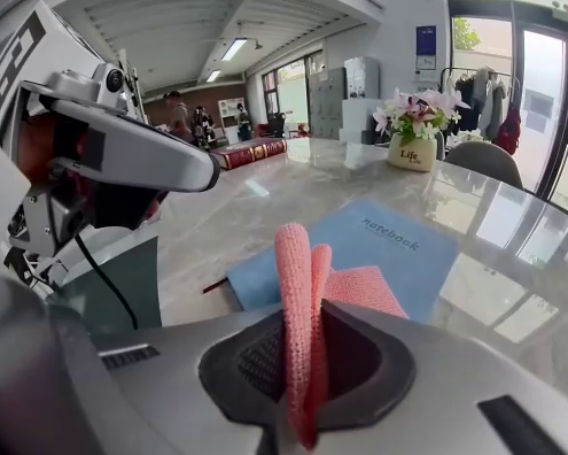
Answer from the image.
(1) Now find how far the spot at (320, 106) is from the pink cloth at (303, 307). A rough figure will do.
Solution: ~12 ft
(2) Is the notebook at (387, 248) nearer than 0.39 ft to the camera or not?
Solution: No
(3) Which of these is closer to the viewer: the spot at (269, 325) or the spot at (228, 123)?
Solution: Looks like the spot at (269, 325).
